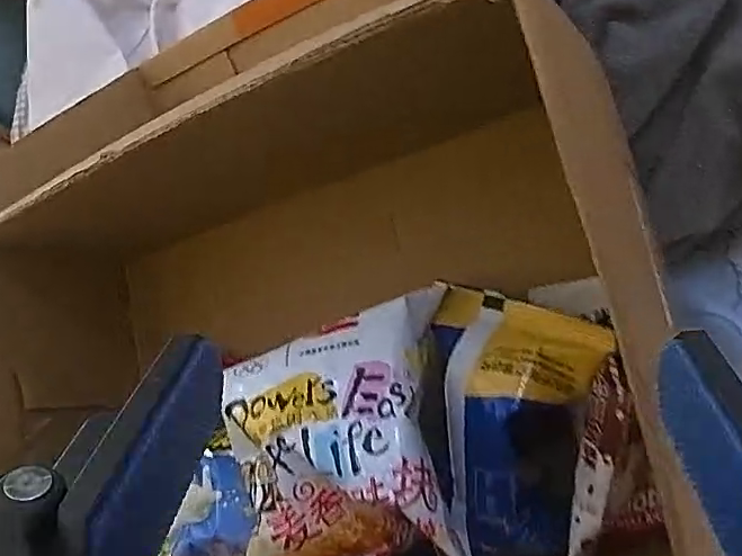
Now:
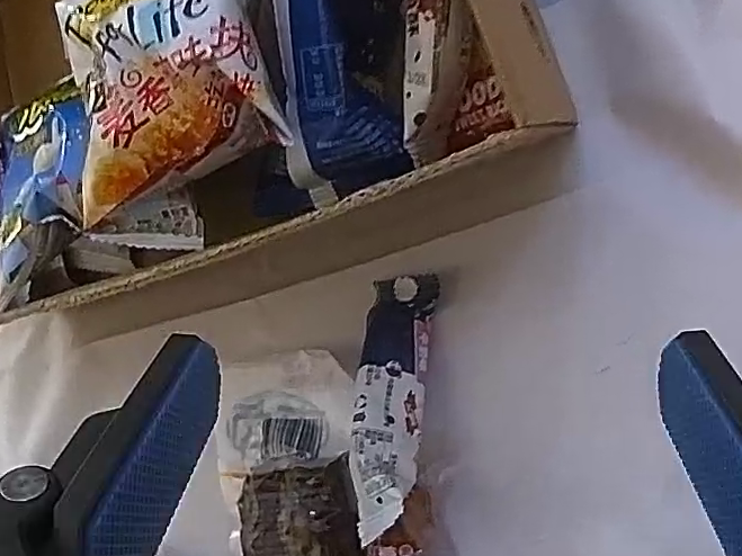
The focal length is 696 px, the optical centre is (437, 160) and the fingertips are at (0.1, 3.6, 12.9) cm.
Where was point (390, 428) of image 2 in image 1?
out of view
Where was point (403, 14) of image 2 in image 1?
[579, 442]
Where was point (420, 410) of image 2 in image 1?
out of view
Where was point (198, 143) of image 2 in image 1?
[368, 551]
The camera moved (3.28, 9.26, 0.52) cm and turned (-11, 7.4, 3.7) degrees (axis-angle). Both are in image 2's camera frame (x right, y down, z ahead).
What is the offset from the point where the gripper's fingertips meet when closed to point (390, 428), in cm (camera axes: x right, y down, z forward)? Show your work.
Same point in image 1: out of view, so can't triangulate
Estimated depth ≈ 19.6 cm
Right of the camera ≈ -1.4 cm
Down from the camera ≈ 8.0 cm
From the fingertips = (right, down, depth) - fingertips = (-1.4, 8.0, 19.6) - (0.1, 3.6, 12.9) = (-1.5, 4.4, 6.7) cm
Between the fingers? no
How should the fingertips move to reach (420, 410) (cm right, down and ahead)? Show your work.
Same point in image 1: out of view, so can't triangulate
Estimated depth ≈ 20.3 cm
Right of the camera ≈ -0.5 cm
Down from the camera ≈ 7.6 cm
From the fingertips = (right, down, depth) - fingertips = (-0.5, 7.6, 20.3) - (0.1, 3.6, 12.9) = (-0.6, 4.0, 7.4) cm
Between the fingers? no
